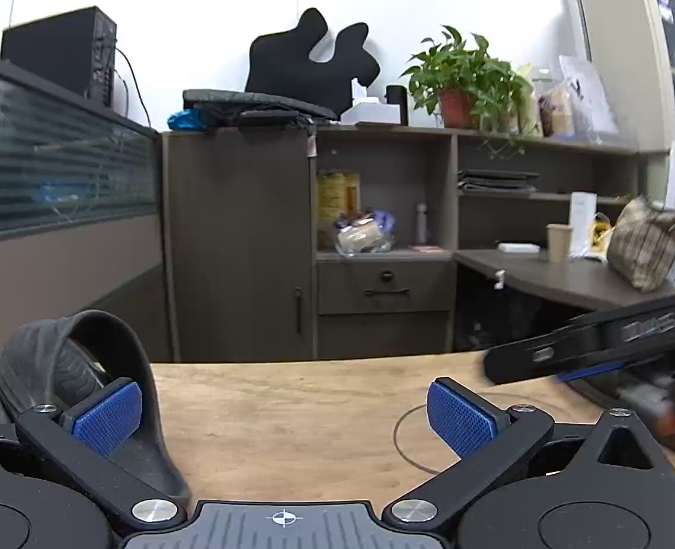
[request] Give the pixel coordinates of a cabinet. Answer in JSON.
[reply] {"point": [238, 244]}
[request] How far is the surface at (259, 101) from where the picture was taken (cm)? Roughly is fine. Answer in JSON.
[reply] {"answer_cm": 106}
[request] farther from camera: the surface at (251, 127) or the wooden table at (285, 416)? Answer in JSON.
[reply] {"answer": "surface at (251, 127)"}
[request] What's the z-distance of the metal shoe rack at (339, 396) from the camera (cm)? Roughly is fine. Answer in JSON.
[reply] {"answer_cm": null}
